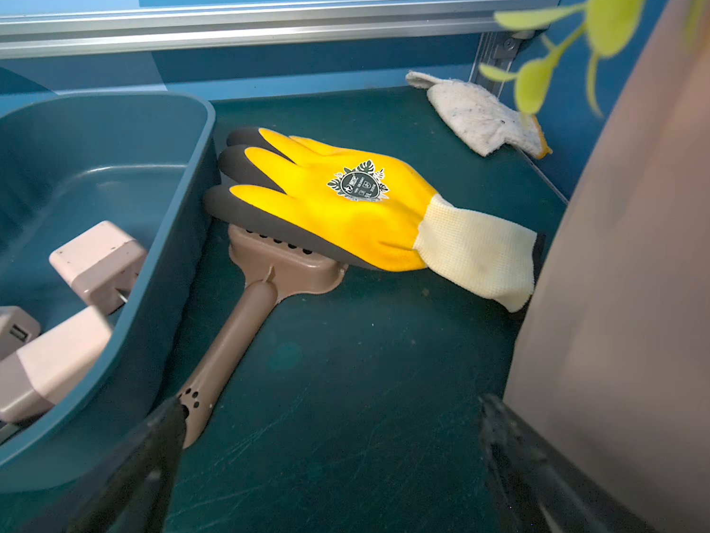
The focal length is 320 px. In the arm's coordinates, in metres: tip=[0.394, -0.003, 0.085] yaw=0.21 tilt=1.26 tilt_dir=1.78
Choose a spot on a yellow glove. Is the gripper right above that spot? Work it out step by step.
Yellow glove: pixel (338, 192)
Where the gripper would land: (326, 483)
Offset right in the image ≈ 0.009 m
Offset up in the image ≈ 0.146 m
Image right, in the arm's axes = (cos(yaw), sin(yaw)) = (cos(0.21), sin(0.21)) = (0.978, 0.208)
Image up, in the arm's axes = (-sin(yaw), cos(yaw)) = (-0.208, 0.978)
Move = offset right * image right + offset up * image up = 0.009 * (0.978, 0.208) + 0.146 * (-0.208, 0.978) = (-0.022, 0.145) m
Target = tip + move = (0.394, -0.003) + (-0.022, 0.145) = (0.372, 0.142) m
Distance to move = sqrt((-0.022)^2 + 0.145^2) = 0.147 m
Lined up (within 0.02 m)? 0.147 >= 0.02, so no
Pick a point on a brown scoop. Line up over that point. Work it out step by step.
Brown scoop: pixel (235, 336)
Where the gripper would land: (326, 483)
Offset right in the image ≈ -0.053 m
Offset up in the image ≈ 0.063 m
Image right, in the arm's axes = (cos(yaw), sin(yaw)) = (cos(0.21), sin(0.21)) = (0.978, 0.208)
Image up, in the arm's axes = (-sin(yaw), cos(yaw)) = (-0.208, 0.978)
Move = offset right * image right + offset up * image up = -0.053 * (0.978, 0.208) + 0.063 * (-0.208, 0.978) = (-0.065, 0.051) m
Target = tip + move = (0.394, -0.003) + (-0.065, 0.051) = (0.329, 0.048) m
Distance to move = sqrt((-0.065)^2 + 0.051^2) = 0.083 m
Lined up to begin with (within 0.02 m)? 0.083 >= 0.02, so no
